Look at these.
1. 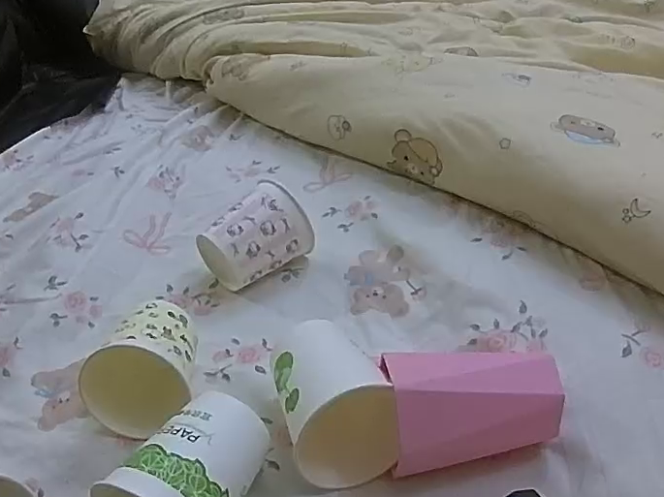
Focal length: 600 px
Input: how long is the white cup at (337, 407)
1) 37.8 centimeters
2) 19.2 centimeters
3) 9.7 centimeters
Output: 3) 9.7 centimeters
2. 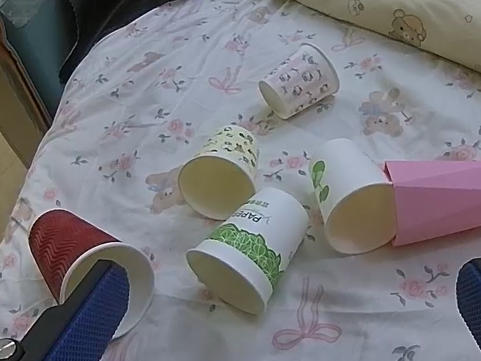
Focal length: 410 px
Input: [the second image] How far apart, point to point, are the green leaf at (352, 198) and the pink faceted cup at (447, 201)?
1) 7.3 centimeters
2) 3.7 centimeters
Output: 1) 7.3 centimeters
